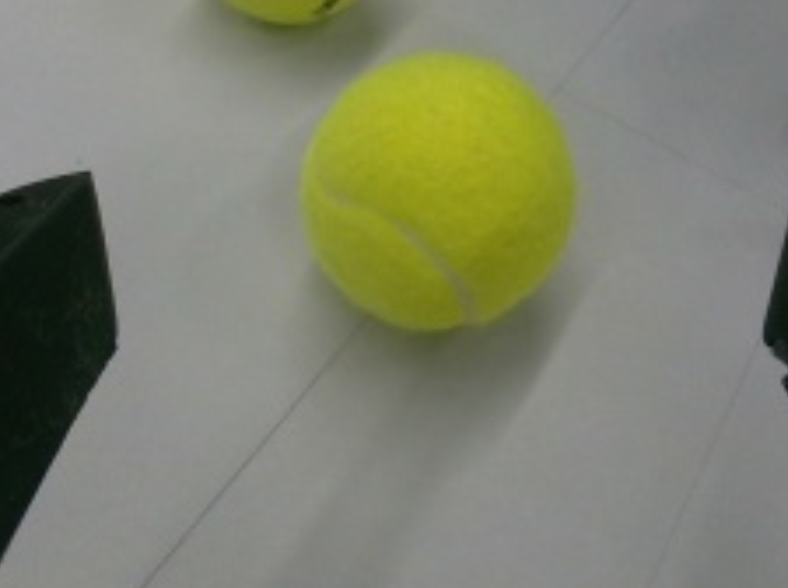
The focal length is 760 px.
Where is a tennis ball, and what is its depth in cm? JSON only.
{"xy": [436, 176], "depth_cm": 15.7}
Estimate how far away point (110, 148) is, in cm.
23.0
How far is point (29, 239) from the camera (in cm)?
7.9
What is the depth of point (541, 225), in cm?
16.6
